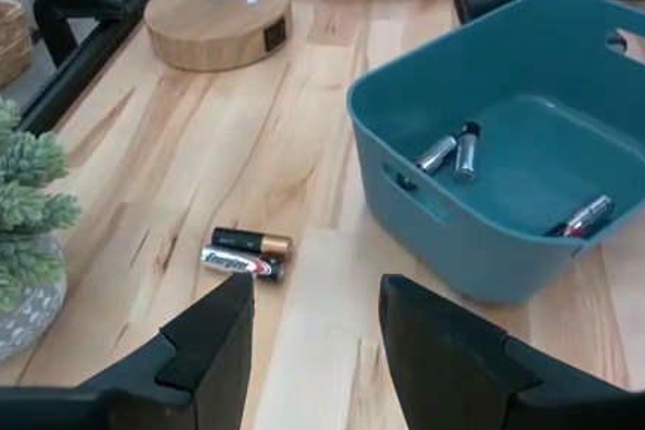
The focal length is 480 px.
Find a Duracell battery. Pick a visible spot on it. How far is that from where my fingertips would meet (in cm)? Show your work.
Where the fingertips would meet: pixel (320, 297), depth ≈ 11.0 cm
Duracell battery: pixel (246, 240), depth ≈ 28.9 cm
Forward = object depth − fingertip depth = 28.9 − 11.0 = 17.9 cm
Right of the fingertips ≈ -2.8 cm
Down from the fingertips ≈ -0.3 cm
Straight-line distance = √(forward² + right² + down²) = √(17.9² + (-2.8)² + (-0.3)²) = 18.1 cm
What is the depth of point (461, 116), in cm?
34.2
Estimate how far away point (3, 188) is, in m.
0.20
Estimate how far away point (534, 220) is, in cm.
29.2
